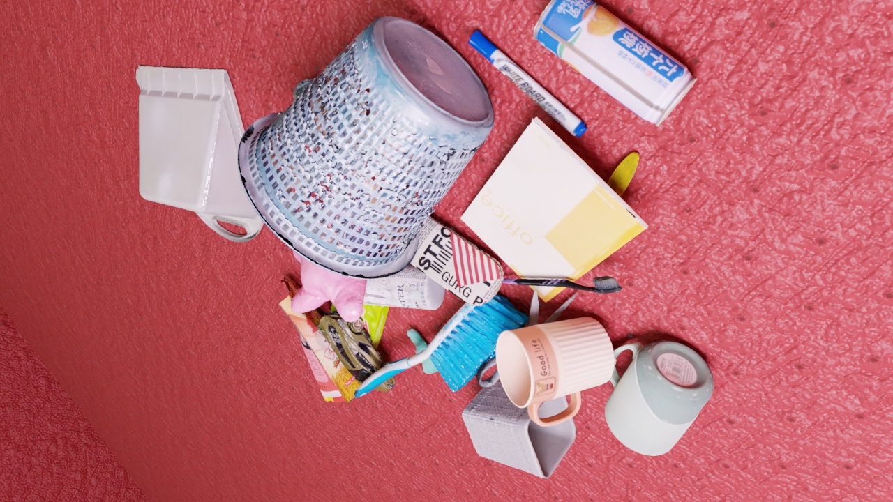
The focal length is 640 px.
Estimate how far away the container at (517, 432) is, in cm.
84.0
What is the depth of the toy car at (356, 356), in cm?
96.8
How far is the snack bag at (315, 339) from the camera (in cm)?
102.3
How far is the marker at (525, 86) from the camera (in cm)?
62.5
